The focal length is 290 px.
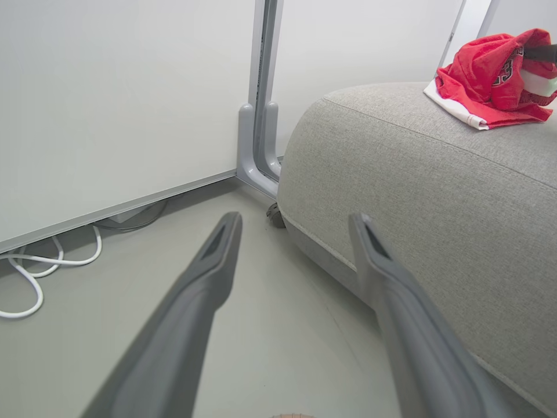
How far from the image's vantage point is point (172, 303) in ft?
0.234

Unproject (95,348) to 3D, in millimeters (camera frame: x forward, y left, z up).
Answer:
(417, 258, -197)

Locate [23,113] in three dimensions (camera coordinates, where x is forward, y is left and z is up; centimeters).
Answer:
(39.0, 34.2, 12.9)

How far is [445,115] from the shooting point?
329 millimetres

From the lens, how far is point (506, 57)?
11.90 inches

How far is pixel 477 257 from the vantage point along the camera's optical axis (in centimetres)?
28.2

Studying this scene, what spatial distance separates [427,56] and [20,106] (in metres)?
1.281

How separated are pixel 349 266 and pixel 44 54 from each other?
510 mm

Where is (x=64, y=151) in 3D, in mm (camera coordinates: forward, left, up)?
(448, 326, 89)

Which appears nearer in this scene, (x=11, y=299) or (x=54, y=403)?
(x=54, y=403)

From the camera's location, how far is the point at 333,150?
1.286ft

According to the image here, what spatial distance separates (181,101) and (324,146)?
301 mm

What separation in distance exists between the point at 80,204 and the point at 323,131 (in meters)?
0.429

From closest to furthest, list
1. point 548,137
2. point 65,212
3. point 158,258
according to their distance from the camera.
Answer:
1. point 548,137
2. point 65,212
3. point 158,258

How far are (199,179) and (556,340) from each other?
64.2cm

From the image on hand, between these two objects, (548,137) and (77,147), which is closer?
(548,137)

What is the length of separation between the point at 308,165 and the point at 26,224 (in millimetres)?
451

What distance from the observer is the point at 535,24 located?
35.19 inches

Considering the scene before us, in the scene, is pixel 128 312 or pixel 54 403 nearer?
pixel 54 403

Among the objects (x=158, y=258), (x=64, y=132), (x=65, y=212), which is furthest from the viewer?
(x=158, y=258)

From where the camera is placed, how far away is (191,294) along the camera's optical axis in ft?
0.241

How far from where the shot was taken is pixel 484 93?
33.9 centimetres

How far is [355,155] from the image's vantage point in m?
0.367
